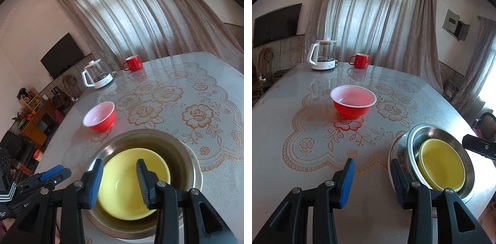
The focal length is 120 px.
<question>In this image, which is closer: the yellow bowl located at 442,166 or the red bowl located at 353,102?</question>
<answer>the yellow bowl</answer>
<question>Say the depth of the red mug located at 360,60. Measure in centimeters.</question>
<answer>about 61.0 cm</answer>
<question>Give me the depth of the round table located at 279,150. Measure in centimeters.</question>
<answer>about 16.7 cm</answer>
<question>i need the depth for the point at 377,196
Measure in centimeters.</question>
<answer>about 15.9 cm</answer>
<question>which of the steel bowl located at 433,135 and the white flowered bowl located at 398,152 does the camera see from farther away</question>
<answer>the steel bowl</answer>
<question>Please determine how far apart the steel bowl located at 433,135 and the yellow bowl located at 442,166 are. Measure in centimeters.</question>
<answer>about 7.1 cm</answer>
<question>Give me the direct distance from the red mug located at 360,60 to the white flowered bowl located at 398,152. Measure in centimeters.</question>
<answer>about 60.1 cm</answer>
